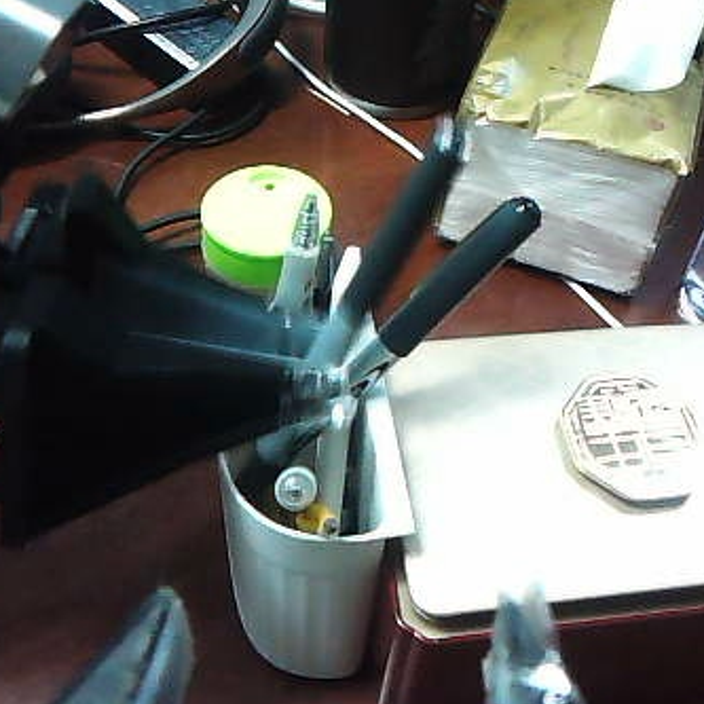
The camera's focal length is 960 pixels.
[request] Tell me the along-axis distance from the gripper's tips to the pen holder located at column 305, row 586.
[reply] 12.0 cm along the approach axis.
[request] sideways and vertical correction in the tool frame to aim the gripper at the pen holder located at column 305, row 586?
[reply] It's 2.7 cm to the left and 14.5 cm down.
